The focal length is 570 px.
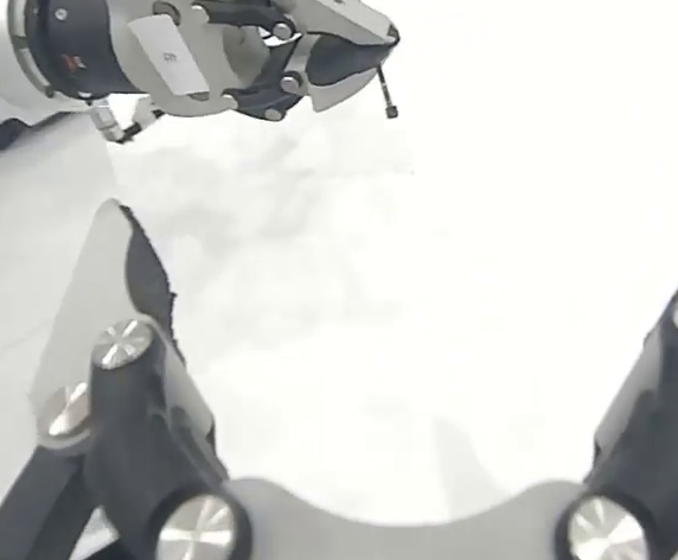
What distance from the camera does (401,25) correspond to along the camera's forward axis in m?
0.42

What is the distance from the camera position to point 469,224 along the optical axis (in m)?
0.32

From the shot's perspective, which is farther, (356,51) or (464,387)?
(464,387)

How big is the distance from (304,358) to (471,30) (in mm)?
281

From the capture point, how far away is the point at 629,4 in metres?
0.35

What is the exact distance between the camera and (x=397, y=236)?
0.34m

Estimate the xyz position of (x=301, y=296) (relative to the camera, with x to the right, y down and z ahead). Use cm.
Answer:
(-1.7, 0.5, 34.3)

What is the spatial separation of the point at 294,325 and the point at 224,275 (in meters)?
0.07

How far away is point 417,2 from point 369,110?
4.94 inches

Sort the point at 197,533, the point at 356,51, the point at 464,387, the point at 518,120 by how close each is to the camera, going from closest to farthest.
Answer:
the point at 197,533
the point at 356,51
the point at 464,387
the point at 518,120

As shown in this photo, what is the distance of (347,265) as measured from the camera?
340 mm

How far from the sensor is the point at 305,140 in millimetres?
400

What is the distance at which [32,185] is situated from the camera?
154.2 cm

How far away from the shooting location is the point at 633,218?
0.29 meters

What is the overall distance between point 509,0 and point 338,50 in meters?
0.23

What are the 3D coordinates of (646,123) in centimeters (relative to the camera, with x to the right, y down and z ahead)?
(20.1, -10.0, 30.7)

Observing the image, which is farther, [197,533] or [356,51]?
[356,51]

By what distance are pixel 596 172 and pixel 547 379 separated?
0.433 feet

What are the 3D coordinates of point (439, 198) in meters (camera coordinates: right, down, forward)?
(0.069, -0.055, 0.338)

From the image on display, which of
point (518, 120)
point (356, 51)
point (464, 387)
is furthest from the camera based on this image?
point (518, 120)

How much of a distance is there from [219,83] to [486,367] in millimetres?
199

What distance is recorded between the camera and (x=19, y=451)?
1.23 m
